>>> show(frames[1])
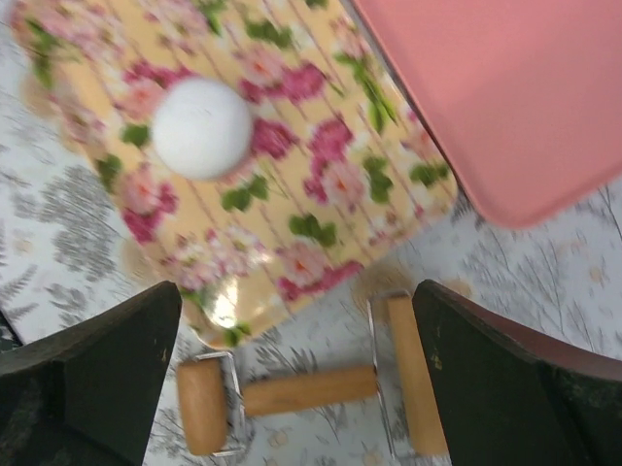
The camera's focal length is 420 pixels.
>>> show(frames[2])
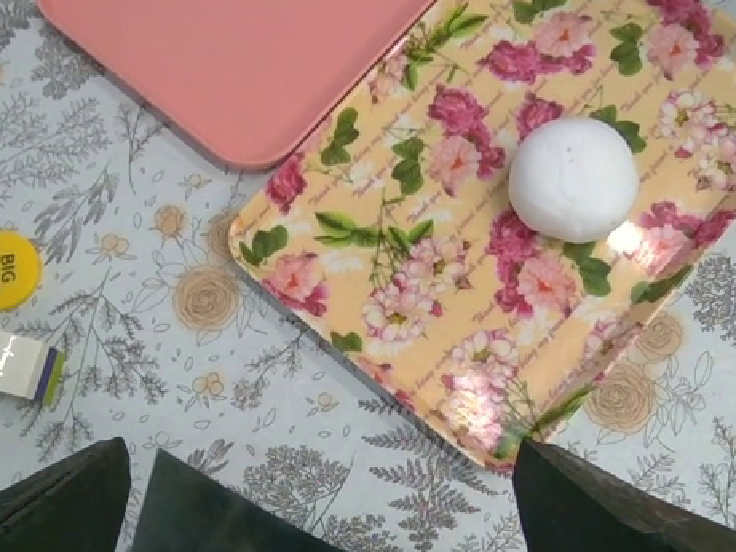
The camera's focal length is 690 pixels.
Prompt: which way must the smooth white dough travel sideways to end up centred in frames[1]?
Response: Right

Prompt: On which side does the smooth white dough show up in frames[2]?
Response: Right

